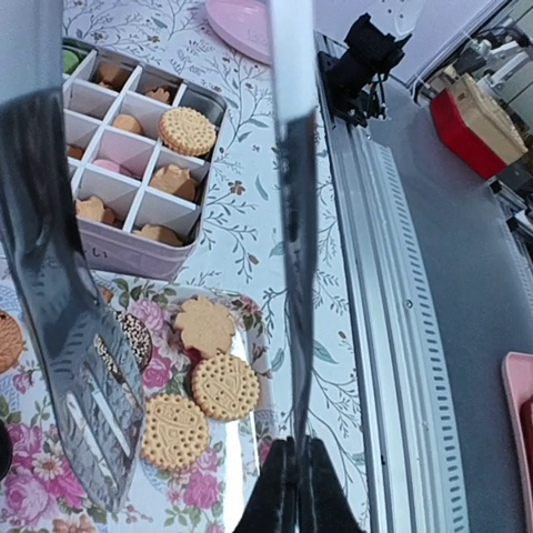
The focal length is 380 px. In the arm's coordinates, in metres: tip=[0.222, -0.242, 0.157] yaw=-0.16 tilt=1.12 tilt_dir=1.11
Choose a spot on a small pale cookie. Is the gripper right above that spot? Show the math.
Small pale cookie: pixel (177, 435)
Going straight down, the gripper lands at: (169, 462)
Offset right in the picture ~ 0.003 m
Offset up in the picture ~ 0.018 m
Picture right, in the arm's axes = (cos(yaw), sin(yaw)) = (cos(-0.16), sin(-0.16)) = (0.987, -0.159)
Picture up, in the arm's axes = (-sin(yaw), cos(yaw)) = (0.159, 0.987)
Move = offset right * picture right + offset up * picture up = 0.003 * (0.987, -0.159) + 0.018 * (0.159, 0.987) = (0.006, 0.017) m
Target = tip + move = (0.222, -0.242) + (0.006, 0.017) = (0.228, -0.225) m
Distance to move = sqrt(0.006**2 + 0.017**2) = 0.018 m
Lined up (within 0.02 m)? 0.018 < 0.02, so yes
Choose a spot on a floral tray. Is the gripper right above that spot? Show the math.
Floral tray: pixel (40, 496)
Going straight down, the gripper lands at: (169, 462)
Offset right in the picture ~ -0.073 m
Offset up in the picture ~ -0.035 m
Picture right, in the arm's axes = (cos(yaw), sin(yaw)) = (cos(-0.16), sin(-0.16)) = (0.987, -0.159)
Picture up, in the arm's axes = (-sin(yaw), cos(yaw)) = (0.159, 0.987)
Move = offset right * picture right + offset up * picture up = -0.073 * (0.987, -0.159) + (-0.035) * (0.159, 0.987) = (-0.078, -0.023) m
Target = tip + move = (0.222, -0.242) + (-0.078, -0.023) = (0.144, -0.265) m
Distance to move = sqrt((-0.078)**2 + (-0.023)**2) = 0.081 m
Lined up (within 0.02 m)? 0.081 >= 0.02, so no
